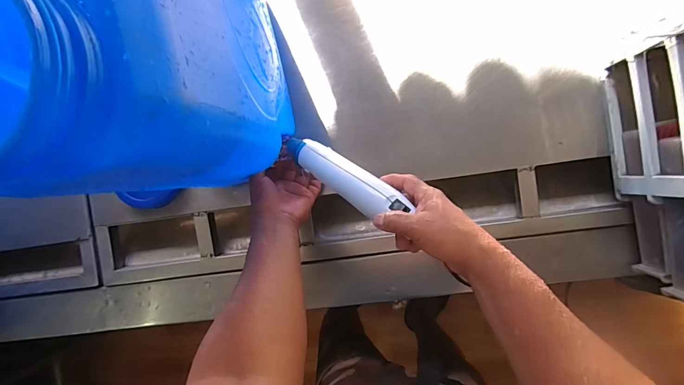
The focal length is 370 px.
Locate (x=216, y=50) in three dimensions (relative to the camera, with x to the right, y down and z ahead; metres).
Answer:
(-0.104, -0.118, 0.305)

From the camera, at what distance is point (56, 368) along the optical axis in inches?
47.26

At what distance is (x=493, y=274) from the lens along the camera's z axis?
34.0cm

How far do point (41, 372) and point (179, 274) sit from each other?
959mm

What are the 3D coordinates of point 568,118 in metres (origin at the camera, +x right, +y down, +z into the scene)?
(0.336, -0.110, 0.546)

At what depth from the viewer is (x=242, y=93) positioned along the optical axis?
1.130 ft

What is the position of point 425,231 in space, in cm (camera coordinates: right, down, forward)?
(8.5, 3.9, 37.3)

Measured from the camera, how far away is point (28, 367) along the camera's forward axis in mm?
1136

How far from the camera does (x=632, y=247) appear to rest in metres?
0.553

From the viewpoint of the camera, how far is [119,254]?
67.9 centimetres

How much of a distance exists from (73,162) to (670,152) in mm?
597

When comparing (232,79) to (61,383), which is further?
(61,383)

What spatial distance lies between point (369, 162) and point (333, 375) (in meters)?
0.376

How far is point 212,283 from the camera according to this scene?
2.069 ft

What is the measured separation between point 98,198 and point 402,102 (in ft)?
1.849

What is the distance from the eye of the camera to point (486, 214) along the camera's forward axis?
599 mm

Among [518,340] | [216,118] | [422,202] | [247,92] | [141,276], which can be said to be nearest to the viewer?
[216,118]

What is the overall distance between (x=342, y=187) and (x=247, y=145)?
0.138 meters

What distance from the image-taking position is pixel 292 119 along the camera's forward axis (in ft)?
1.886

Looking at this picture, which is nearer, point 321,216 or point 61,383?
point 321,216

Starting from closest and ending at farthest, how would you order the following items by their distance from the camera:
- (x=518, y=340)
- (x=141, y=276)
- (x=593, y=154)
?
(x=518, y=340) → (x=593, y=154) → (x=141, y=276)

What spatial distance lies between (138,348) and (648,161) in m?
1.622
